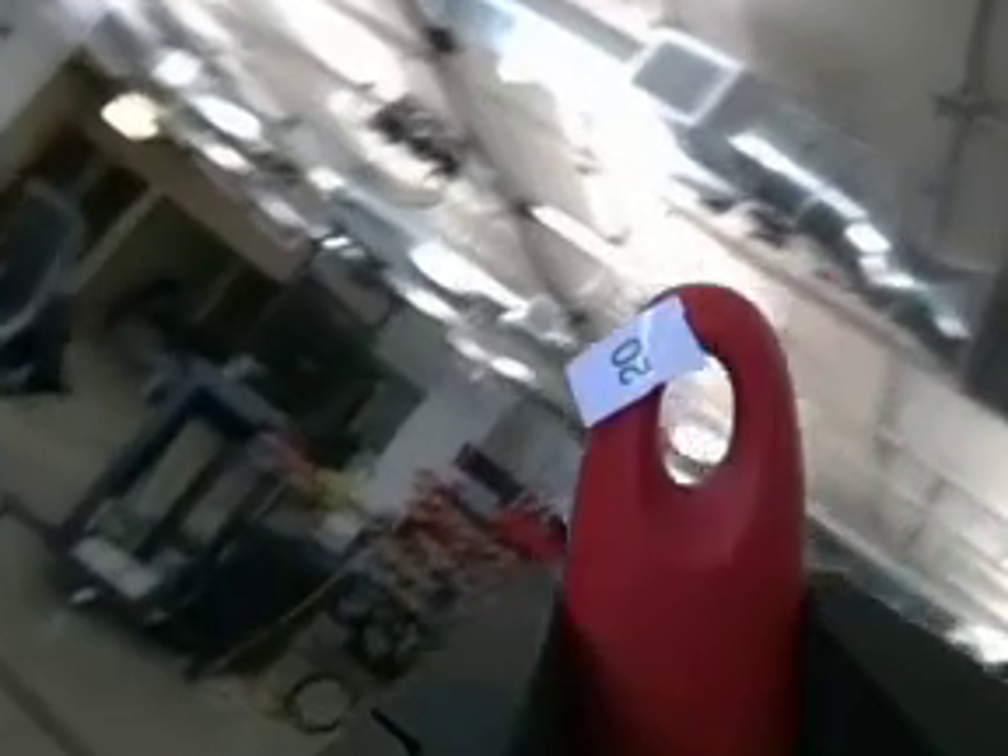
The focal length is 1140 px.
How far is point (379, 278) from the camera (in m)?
5.273
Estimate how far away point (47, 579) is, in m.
3.956
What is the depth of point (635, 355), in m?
0.104
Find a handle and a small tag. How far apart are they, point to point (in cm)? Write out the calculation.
Handle: at (684, 572), depth ~ 9.3 cm
Small tag: at (652, 355), depth ~ 10.0 cm
Difference in the image plane ~ 1.8 cm
Depth difference = 10.0 - 9.3 = 0.7 cm
Distance = sqrt(difference in the image plane**2 + depth difference**2) = sqrt(1.8**2 + 0.7**2) = 1.9 cm
